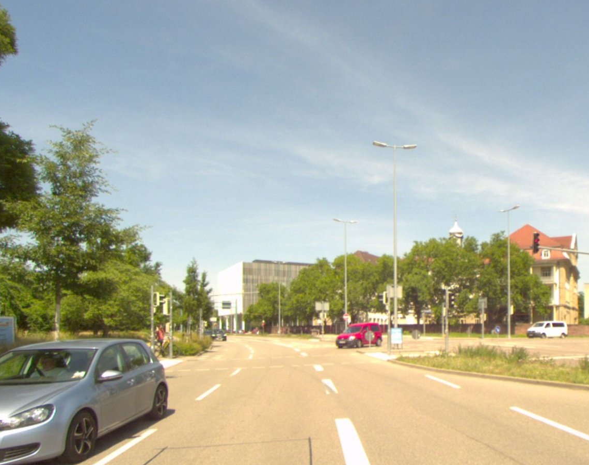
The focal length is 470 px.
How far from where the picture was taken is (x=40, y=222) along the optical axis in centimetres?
1295

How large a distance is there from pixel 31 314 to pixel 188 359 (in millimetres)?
32301

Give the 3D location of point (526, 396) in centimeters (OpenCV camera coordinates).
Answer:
(507, 349, 907)

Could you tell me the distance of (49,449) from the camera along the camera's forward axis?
5455mm

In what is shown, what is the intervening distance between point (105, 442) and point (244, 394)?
18.8 ft

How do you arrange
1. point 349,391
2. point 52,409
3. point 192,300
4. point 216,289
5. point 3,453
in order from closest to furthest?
point 3,453, point 52,409, point 349,391, point 192,300, point 216,289

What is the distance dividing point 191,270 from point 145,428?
24492mm

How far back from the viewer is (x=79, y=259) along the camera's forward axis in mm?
14146

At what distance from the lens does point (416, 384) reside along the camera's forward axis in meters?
11.8

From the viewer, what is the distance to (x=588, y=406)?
24.4 ft

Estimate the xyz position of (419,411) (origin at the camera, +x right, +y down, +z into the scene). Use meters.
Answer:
(2.36, 3.34, 8.17)

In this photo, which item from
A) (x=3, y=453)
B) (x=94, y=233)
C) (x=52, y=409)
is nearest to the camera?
(x=3, y=453)

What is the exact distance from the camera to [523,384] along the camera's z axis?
33.7 feet

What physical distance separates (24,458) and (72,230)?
29.7 ft

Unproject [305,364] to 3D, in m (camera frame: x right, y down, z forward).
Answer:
(0.55, 5.79, 20.37)

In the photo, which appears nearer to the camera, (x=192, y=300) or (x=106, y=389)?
(x=106, y=389)

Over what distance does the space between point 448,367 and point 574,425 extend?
8157 mm

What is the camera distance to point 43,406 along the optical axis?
5879 mm

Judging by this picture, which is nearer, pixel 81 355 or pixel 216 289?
pixel 81 355

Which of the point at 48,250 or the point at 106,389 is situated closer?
the point at 106,389

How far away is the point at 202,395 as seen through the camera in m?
12.2

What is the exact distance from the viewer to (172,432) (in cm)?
786

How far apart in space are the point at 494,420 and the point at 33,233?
38.5ft
